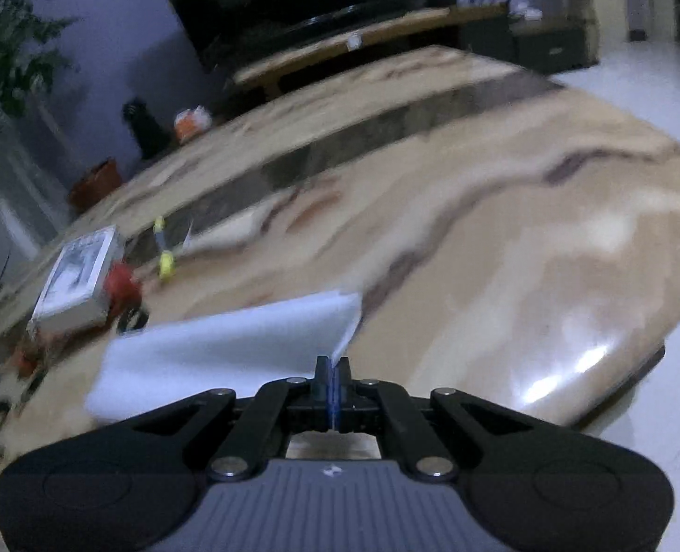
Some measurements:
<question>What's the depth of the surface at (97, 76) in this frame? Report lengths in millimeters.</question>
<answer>Approximately 1074mm.</answer>
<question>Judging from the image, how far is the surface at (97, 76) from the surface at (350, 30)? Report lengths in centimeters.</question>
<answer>Best guess: 110.2cm.</answer>
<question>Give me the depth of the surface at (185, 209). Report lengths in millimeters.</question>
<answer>It's 403mm away.</answer>
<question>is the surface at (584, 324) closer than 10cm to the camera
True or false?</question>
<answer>False.</answer>
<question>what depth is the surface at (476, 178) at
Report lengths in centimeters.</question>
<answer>That's 26.9cm.</answer>
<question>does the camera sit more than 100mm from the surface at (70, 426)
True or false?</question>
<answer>True.</answer>
